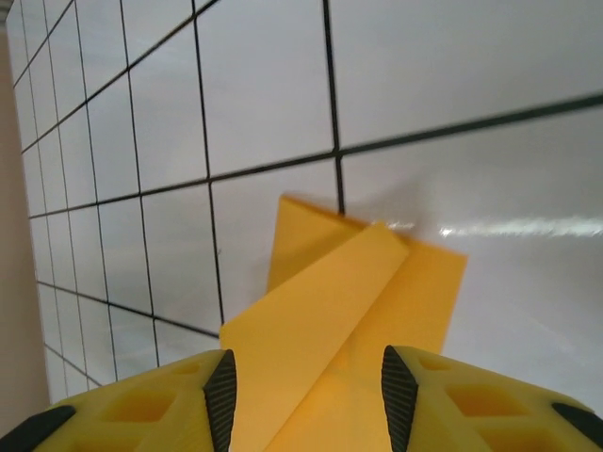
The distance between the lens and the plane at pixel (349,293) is 0.156 m.
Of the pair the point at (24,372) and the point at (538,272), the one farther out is the point at (24,372).
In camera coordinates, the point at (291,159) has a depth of 0.181 m.
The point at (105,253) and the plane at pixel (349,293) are 0.299 m apart.
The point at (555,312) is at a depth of 0.112 m.
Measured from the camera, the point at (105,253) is 0.365 m away.
